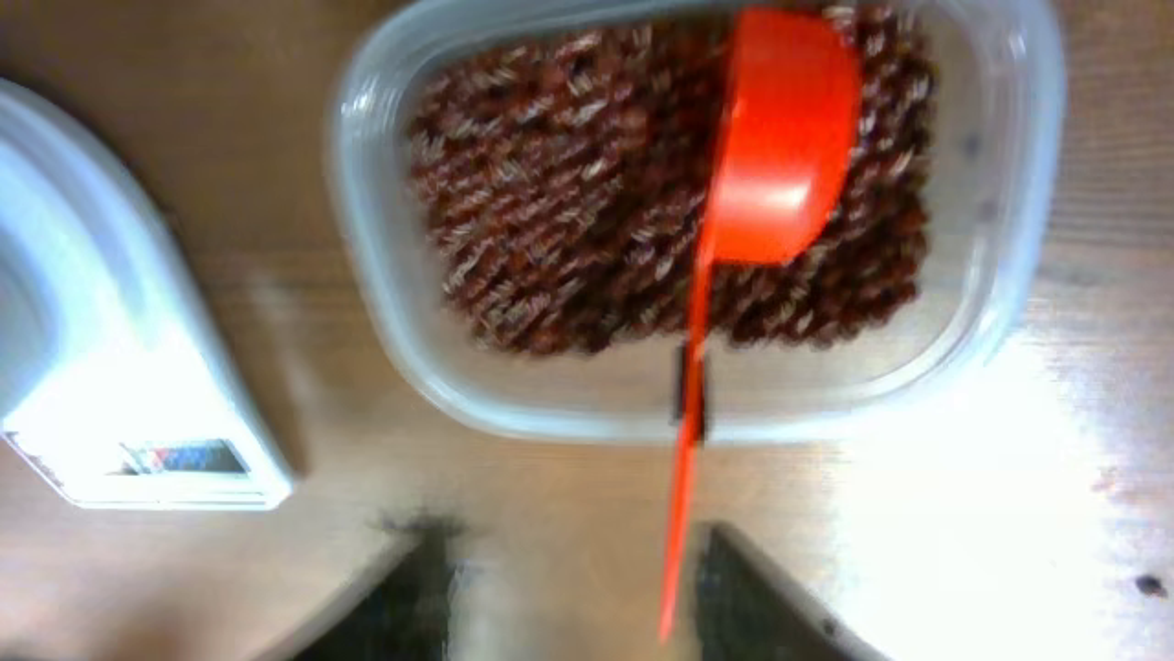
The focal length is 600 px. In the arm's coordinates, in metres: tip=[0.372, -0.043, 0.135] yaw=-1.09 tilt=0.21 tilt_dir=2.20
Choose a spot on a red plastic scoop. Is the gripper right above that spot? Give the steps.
Red plastic scoop: at (793, 92)
Spot straight below the gripper: (647, 308)
Error right in the image ≈ 0.029 m
Error up in the image ≈ 0.063 m
Image right, in the arm's axes = (cos(yaw), sin(yaw)) = (cos(-1.09), sin(-1.09)) = (0.462, -0.887)
Image up, in the arm's axes = (-sin(yaw), cos(yaw)) = (0.887, 0.462)
Move = error right · image right + error up · image up = 0.029 · (0.462, -0.887) + 0.063 · (0.887, 0.462) = (0.069, 0.003) m
Goal = tip + move = (0.372, -0.043) + (0.069, 0.003) = (0.441, -0.040) m
Distance to move = √(0.069² + 0.003²) = 0.069 m
Lined up (within 0.02 m)? 0.069 ≥ 0.02, so no
